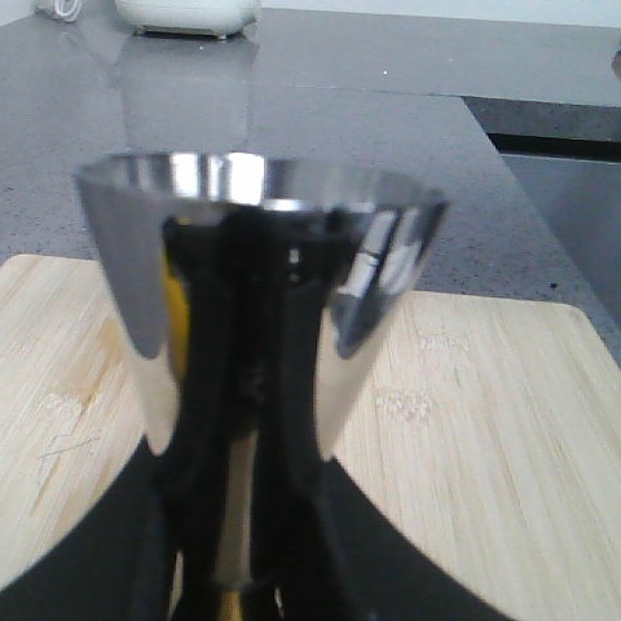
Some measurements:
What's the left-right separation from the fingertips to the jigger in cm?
right: 0.2
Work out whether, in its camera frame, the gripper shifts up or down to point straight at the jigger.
up
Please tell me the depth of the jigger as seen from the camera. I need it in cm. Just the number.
6.0
